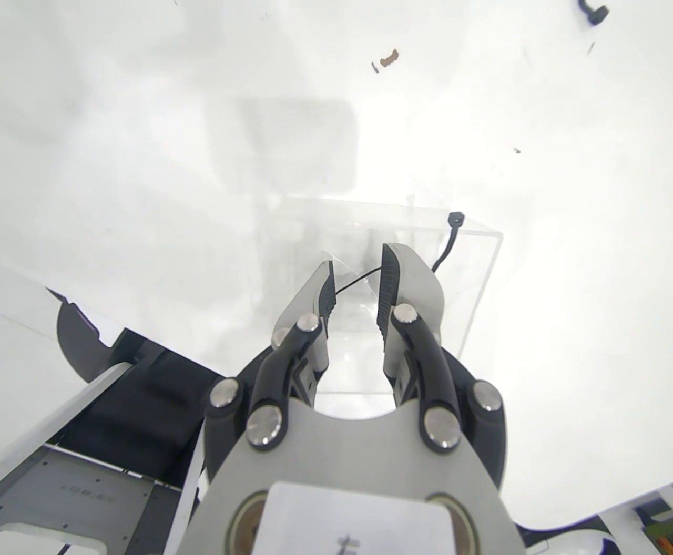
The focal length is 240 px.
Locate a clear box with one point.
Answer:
[494,246]

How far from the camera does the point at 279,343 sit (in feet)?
0.262

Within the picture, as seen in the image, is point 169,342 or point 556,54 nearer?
point 556,54

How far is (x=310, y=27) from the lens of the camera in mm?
97

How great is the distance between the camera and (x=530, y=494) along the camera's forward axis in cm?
26.4

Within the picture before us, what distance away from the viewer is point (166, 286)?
140 millimetres

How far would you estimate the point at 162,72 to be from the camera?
0.100 m

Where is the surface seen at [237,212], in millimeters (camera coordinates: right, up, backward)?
(-64, 26, -125)

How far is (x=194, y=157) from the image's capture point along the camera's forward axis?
0.114 m

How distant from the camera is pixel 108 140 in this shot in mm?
109

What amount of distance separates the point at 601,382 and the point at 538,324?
97 mm

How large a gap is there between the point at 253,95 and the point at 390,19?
0.217ft

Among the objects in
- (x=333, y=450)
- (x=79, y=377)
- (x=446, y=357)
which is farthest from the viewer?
(x=79, y=377)

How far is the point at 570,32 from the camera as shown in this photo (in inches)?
3.98

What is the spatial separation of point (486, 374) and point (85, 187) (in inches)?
10.92

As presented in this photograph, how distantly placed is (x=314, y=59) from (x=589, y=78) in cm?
12.7

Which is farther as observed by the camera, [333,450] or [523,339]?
[523,339]

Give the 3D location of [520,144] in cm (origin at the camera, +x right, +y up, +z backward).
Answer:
(8.3, 5.8, -11.8)
